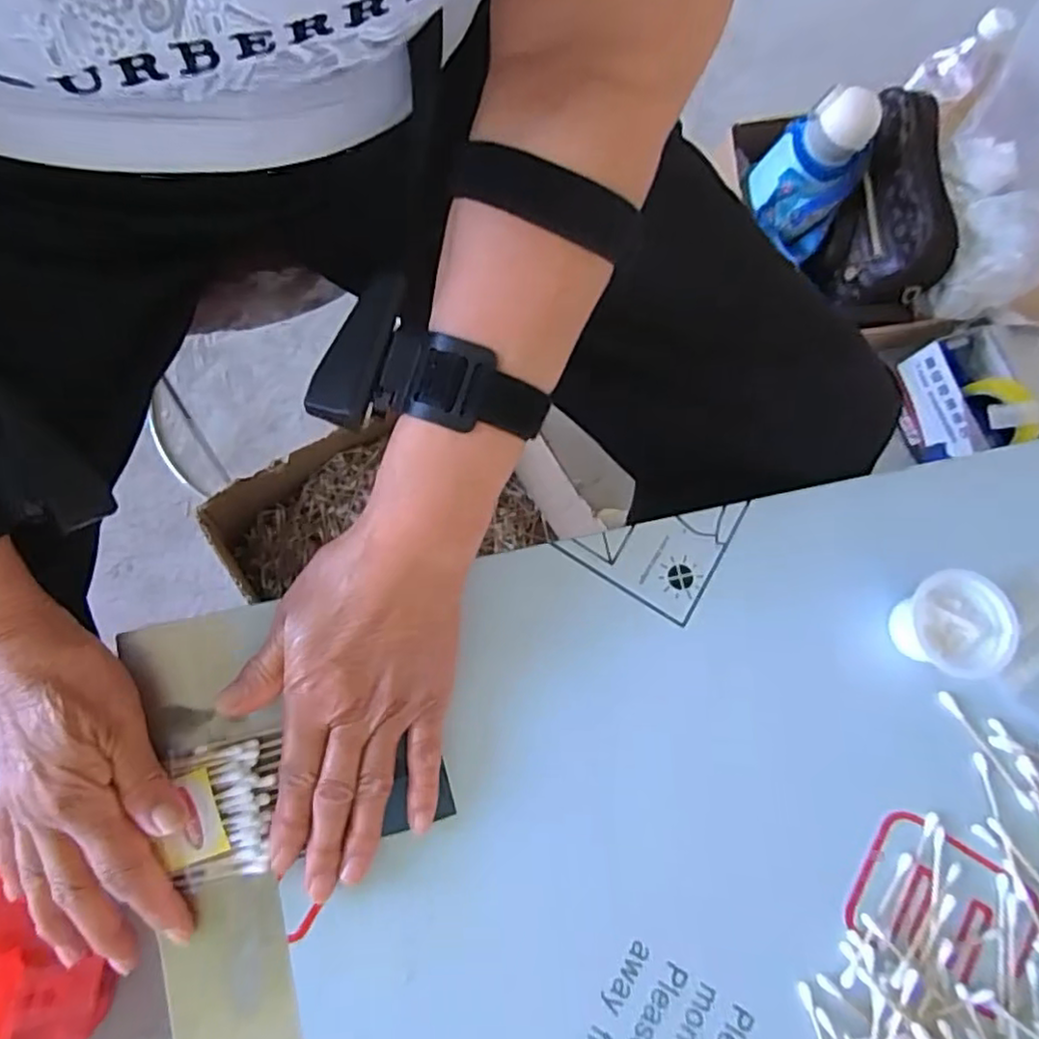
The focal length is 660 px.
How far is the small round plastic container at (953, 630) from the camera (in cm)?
34.6
